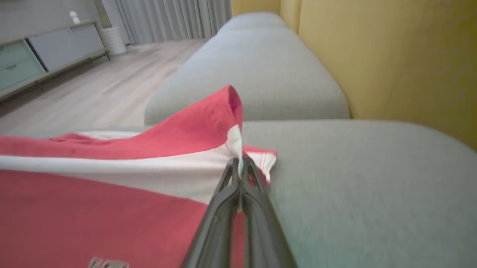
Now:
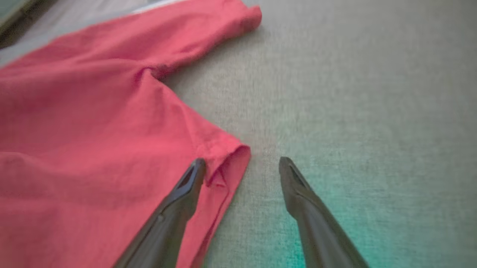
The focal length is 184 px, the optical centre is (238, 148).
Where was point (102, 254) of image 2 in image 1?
out of view
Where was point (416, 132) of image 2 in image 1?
out of view
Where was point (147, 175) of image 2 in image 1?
out of view
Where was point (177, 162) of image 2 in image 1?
out of view
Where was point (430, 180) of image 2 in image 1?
out of view
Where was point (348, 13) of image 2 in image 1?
[305, 186]
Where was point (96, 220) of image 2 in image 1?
out of view
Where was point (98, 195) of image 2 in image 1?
out of view
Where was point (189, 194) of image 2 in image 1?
on the gripper
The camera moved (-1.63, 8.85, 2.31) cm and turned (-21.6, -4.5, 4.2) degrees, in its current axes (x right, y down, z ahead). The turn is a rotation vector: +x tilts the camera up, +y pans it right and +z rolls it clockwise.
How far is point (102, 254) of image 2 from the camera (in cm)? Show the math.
Same point in image 1: out of view, so can't triangulate
Depth by eye: about 10.5 cm
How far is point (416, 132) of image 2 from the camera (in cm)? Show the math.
Same point in image 1: out of view, so can't triangulate
Depth by eye: about 10.6 cm
